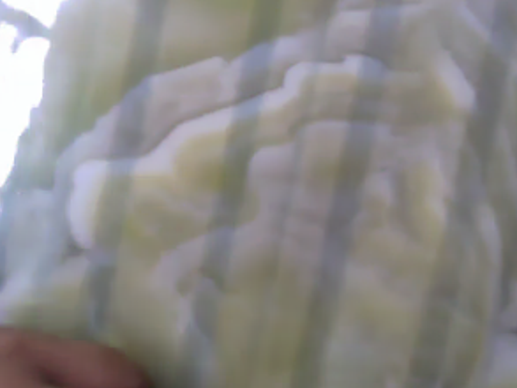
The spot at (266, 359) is 0 cm above the table.
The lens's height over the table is 27 cm.
